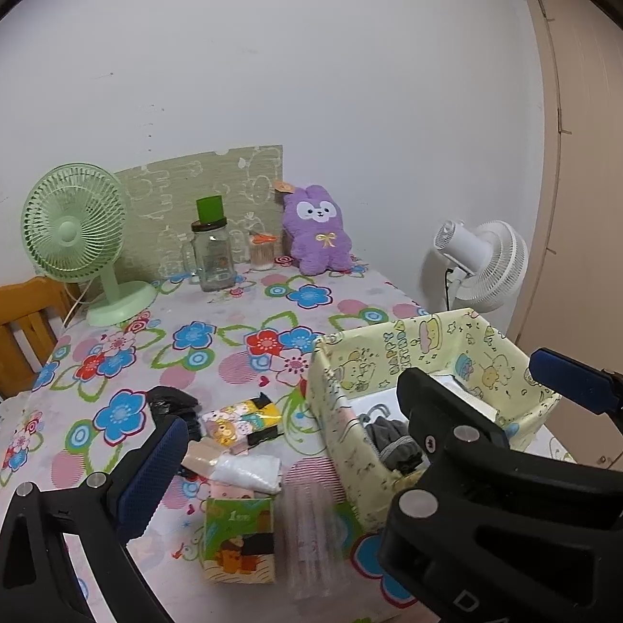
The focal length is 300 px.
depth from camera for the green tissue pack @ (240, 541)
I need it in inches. 6.9in
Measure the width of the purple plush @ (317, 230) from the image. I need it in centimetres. 13.6cm
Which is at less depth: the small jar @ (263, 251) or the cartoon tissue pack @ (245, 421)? the cartoon tissue pack
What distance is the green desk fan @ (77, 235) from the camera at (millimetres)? 348mm
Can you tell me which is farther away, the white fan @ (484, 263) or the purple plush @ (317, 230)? the white fan
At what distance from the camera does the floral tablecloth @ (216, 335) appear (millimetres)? 446mm
